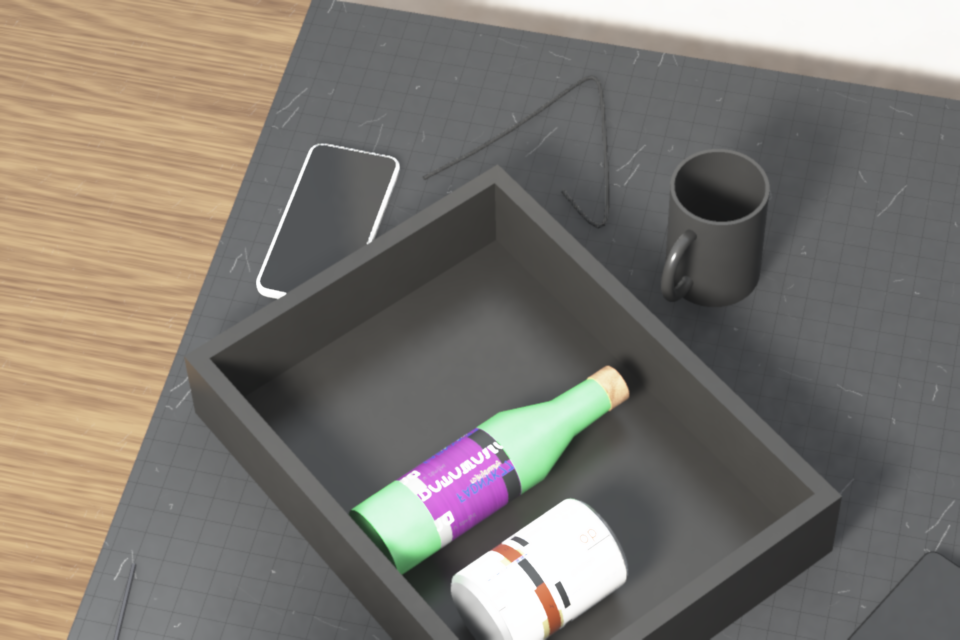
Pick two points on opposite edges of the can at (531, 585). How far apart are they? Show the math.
Real size ≈ 12.6 cm
Endpoints: (468, 628), (612, 531)
Size in pixels = √((612 - 468)² + (628 - 531)²) = 174 px
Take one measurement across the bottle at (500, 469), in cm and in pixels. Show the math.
Real size ≈ 5.9 cm
Endpoints: (474, 429), (518, 495)
Size in pixels = √((518 - 474)² + (495 - 429)²) = 79 px
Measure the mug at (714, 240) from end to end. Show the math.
Real size ≈ 12.7 cm
Endpoints: (708, 306), (723, 149)
Size in pixels = √((723 - 708)² + (306 - 149)²) = 158 px
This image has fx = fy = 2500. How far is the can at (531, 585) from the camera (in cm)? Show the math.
Distance from the camera = focal length × real size / size in pixels = 2500 × 12.6 / 174 = 181.0 cm
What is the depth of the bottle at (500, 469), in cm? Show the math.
Distance from the camera = focal length × real size / size in pixels = 2500 × 5.9 / 79 = 186.7 cm
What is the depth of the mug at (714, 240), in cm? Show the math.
Distance from the camera = focal length × real size / size in pixels = 2500 × 12.7 / 158 = 200.9 cm
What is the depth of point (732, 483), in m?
1.891
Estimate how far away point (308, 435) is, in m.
1.925
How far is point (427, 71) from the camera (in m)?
2.151
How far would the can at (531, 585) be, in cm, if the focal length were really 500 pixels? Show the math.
Distance from the camera = focal length × real size / size in pixels = 500 × 12.6 / 174 = 36.2 cm
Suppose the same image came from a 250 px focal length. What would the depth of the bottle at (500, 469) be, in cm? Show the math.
Distance from the camera = focal length × real size / size in pixels = 250 × 5.9 / 79 = 18.7 cm
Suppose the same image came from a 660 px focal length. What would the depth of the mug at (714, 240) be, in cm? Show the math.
Distance from the camera = focal length × real size / size in pixels = 660 × 12.7 / 158 = 53.1 cm
